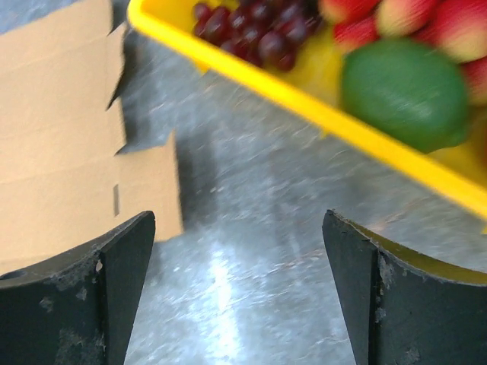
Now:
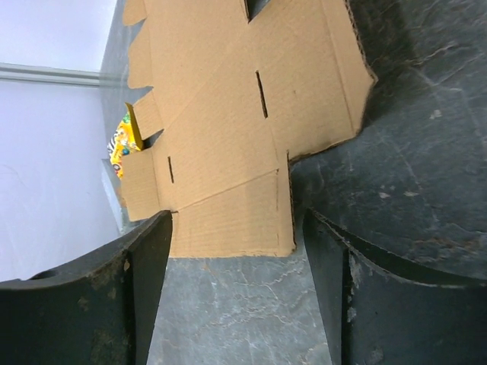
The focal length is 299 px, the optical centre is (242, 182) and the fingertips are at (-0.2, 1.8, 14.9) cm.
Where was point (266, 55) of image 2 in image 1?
[125, 180]
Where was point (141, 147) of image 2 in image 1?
out of view
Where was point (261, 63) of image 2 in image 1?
[120, 182]
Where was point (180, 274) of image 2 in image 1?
out of view
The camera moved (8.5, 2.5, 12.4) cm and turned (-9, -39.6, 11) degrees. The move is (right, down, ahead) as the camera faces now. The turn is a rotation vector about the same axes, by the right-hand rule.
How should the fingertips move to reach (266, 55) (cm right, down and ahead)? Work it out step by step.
In image 1: (125, 180)
Lens distortion: small
Without the rotation = (125, 180) rotated by (9, 39.6, -11) degrees = (336, 133)
Disparity in y = 133 - 55 = 78 px
Pixels from centre = 133 - 182 = -49 px
Depth = (focal length · move down - pixels from centre · move ahead) / disparity = (299 · 2.5 - (-49) · 12.4) / 78 = (747.5 - (-607.6)) / 78 = 1355.1 / 78 = 17.4 cm
Right of the camera = (x - centre x) · depth / focal length = (266 - 242) · 17.4 / 299 = 1.4 cm
Down from the camera = (y - centre y) · depth / focal length = (55 - 182) · 17.4 / 299 = -7.4 cm
Offset = (right, down, depth) - fingertips = (1.4, -7.4, 17.4) - (-0.2, 1.8, 14.9) = (1.6, -9.2, 2.5) cm
Between the fingers? no
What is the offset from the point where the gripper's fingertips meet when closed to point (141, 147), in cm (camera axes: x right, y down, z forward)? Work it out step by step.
In image 1: out of view, so can't triangulate
Estimated depth ≈ 37.6 cm
Right of the camera = (x - centre x) · depth / focal length = (141 - 242) · 37.6 / 299 = -12.7 cm
Down from the camera = (y - centre y) · depth / focal length = (147 - 182) · 37.6 / 299 = -4.4 cm
Offset = (right, down, depth) - fingertips = (-12.7, -4.4, 37.6) - (-0.2, 1.8, 14.9) = (-12.5, -6.2, 22.7) cm
Between the fingers? no
